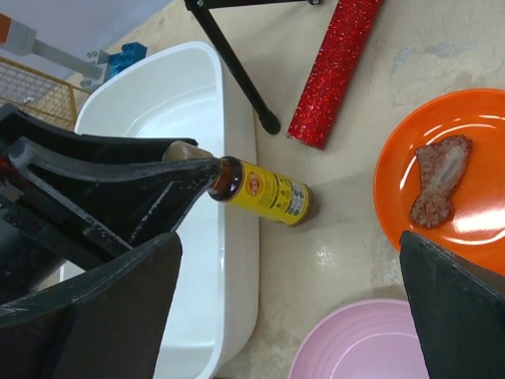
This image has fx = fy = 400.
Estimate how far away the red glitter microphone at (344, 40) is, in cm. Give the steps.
Actual size ≈ 3.8 cm
Edges: (326, 32), (363, 48)
Apparent size = √((363 − 326)² + (48 − 32)²) = 40 px
Depth = focal length × actual size / apparent size = 400 × 3.8 / 40 = 38.0 cm
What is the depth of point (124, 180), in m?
0.221
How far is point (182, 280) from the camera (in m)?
0.478
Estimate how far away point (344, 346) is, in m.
0.346
